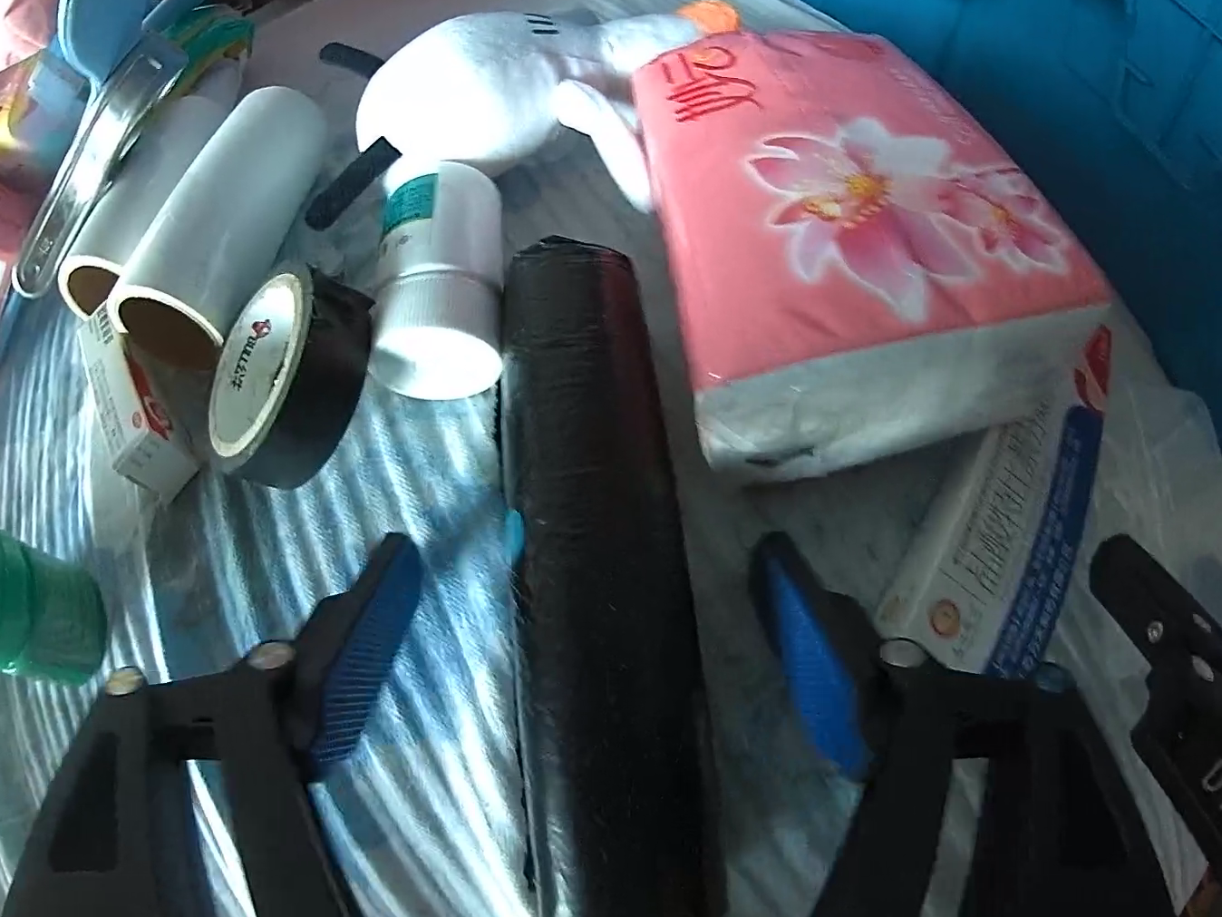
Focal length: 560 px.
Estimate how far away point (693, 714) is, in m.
0.079
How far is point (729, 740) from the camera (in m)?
0.101
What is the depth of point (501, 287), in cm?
13.2
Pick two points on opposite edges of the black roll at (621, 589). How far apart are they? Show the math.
True span: about 3.0 cm
Opposite edges: (516, 599), (689, 583)
Span in pixels = sqrt((689 - 516)^2 + (599 - 583)^2) = 174 px
